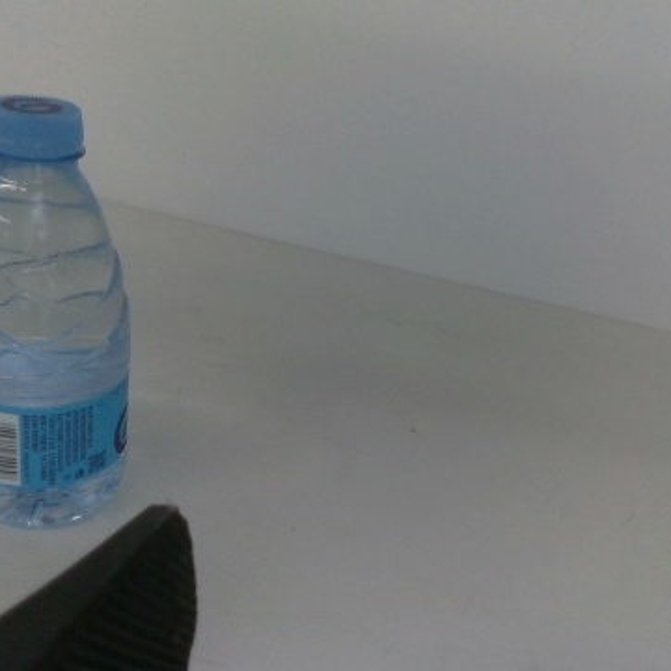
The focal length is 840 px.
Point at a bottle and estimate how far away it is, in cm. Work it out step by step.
Position in the image: (38, 343)
Opposite edges: (38, 97), (38, 526)
Apparent size = 526 - 97 = 429 px
Physical size ≈ 16.7 cm
Distance = focal length · physical size / apparent size = 840 · 16.7 / 429 = 32.7 cm
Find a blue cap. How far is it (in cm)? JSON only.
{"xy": [30, 122], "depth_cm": 28.3}
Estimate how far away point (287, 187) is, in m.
0.644
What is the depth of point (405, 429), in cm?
46.0
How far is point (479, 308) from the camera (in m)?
0.622
